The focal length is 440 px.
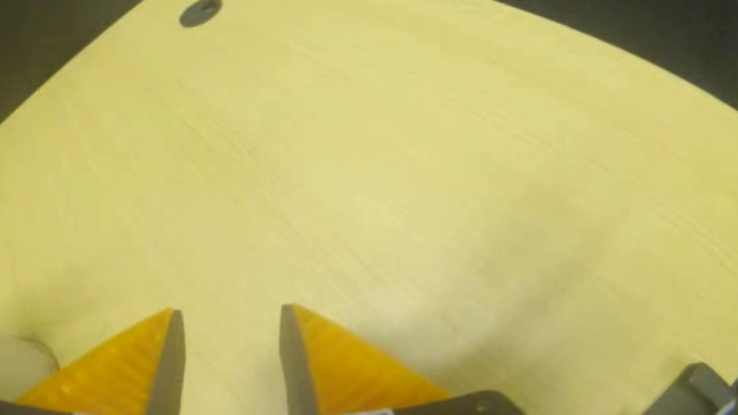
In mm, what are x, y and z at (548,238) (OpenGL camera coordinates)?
(108, -25, -238)

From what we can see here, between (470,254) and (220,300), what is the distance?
0.16 meters

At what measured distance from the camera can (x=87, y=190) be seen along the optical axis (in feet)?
1.05

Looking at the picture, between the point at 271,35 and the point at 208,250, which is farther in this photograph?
the point at 271,35

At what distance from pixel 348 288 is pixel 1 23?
54.8cm

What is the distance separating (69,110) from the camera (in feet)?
1.28

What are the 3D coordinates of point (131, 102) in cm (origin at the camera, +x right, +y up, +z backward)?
(-23.8, 11.8, -36.8)

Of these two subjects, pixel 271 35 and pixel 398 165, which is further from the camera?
pixel 271 35

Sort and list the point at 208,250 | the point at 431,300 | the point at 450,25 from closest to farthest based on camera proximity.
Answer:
1. the point at 431,300
2. the point at 208,250
3. the point at 450,25

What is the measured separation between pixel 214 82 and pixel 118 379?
33.1 centimetres

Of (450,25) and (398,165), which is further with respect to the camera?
(450,25)

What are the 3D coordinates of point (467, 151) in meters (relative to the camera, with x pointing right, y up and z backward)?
(0.066, 0.039, -0.274)

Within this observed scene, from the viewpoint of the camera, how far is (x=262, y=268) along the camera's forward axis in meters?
0.26

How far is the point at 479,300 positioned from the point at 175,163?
0.844ft

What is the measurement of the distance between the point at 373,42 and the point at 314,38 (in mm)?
60

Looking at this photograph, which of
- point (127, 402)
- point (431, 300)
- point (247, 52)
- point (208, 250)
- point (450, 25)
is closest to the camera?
point (127, 402)

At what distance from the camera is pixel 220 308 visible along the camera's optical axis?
25.5 cm

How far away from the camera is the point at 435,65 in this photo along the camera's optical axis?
31.1cm

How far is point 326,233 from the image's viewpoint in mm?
268

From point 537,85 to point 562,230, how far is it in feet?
0.40

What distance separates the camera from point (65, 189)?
1.073 feet

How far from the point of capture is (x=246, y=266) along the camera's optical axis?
266 millimetres

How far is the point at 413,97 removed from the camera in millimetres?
302
